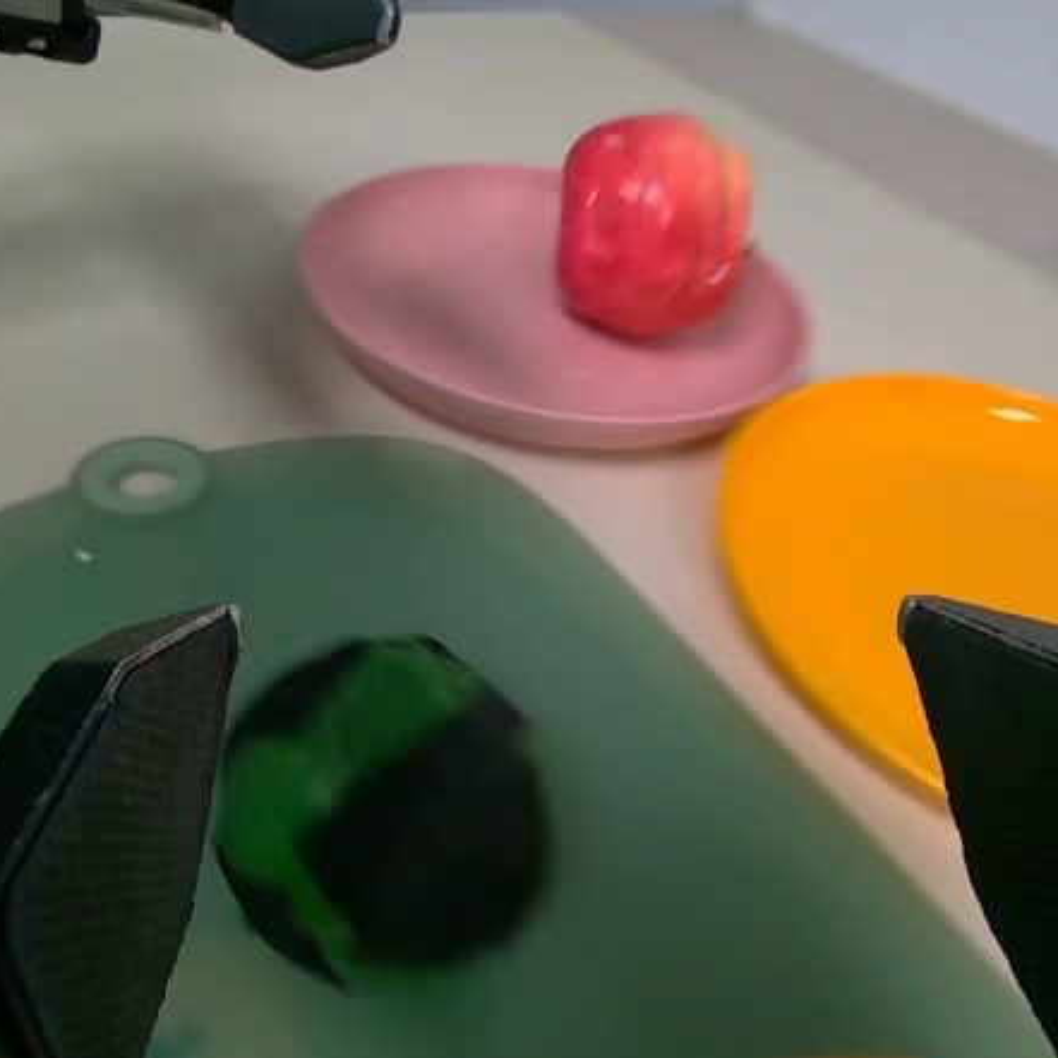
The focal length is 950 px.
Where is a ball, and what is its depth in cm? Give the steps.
Position in the image: (382, 804)
Endpoints: (338, 644), (414, 973)
Apparent span = √((414 - 338)² + (973 - 644)²) = 338 px
True span ≈ 6.2 cm
Distance = focal length · true span / apparent span = 950 · 6.2 / 338 = 17.4 cm
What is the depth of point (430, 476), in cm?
30.3
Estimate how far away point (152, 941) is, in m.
0.078
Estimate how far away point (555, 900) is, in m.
0.206
